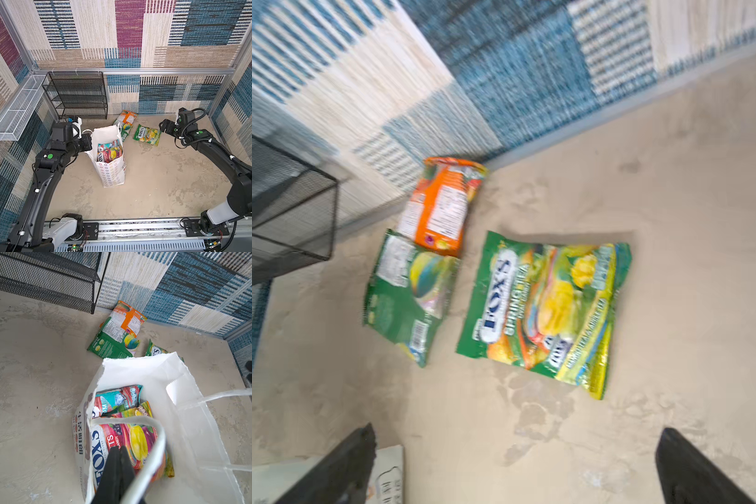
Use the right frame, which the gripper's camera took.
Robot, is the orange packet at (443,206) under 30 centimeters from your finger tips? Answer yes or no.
No

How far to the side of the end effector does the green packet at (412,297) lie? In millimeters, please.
To be in line with the green packet at (412,297), the fingertips should slide 127 millimeters left.

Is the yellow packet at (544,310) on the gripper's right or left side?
In this image, the yellow packet at (544,310) sits on the gripper's right.

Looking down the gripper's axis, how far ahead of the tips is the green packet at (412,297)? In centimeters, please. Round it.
To be level with the green packet at (412,297), the gripper must still advance 28 centimeters.

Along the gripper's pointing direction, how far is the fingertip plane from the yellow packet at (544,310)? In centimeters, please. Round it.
To be level with the yellow packet at (544,310), the gripper must still advance 19 centimeters.

